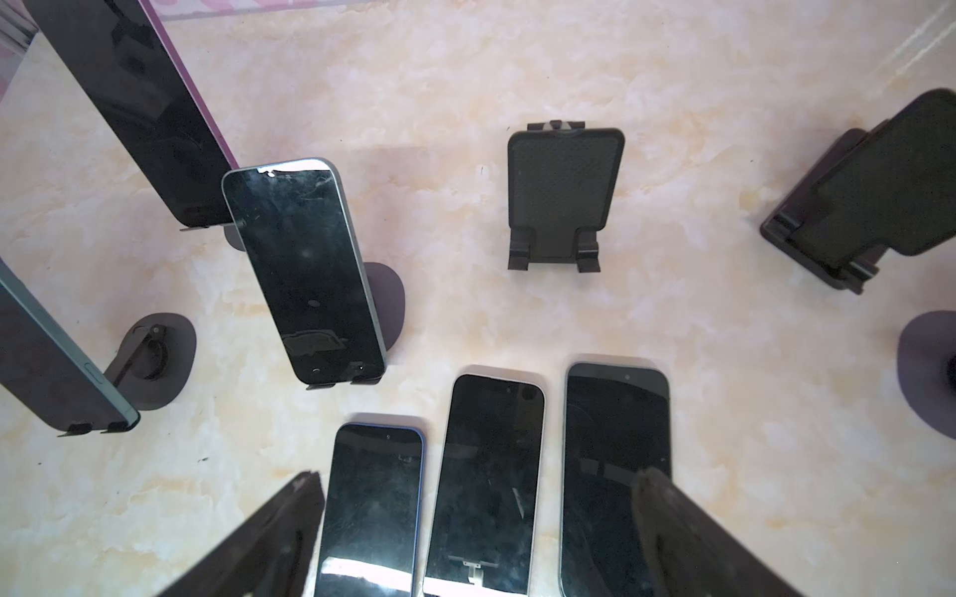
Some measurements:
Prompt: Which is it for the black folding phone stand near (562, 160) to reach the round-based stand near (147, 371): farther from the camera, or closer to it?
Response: Farther.

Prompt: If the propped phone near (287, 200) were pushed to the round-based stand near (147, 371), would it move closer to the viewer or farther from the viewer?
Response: Farther.

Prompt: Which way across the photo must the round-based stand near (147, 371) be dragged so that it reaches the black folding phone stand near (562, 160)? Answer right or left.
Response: Right.

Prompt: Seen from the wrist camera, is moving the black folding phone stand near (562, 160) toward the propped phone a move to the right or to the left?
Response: Left.

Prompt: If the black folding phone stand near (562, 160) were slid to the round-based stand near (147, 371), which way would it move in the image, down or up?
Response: Down.

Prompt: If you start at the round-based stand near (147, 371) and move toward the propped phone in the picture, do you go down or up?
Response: Up.

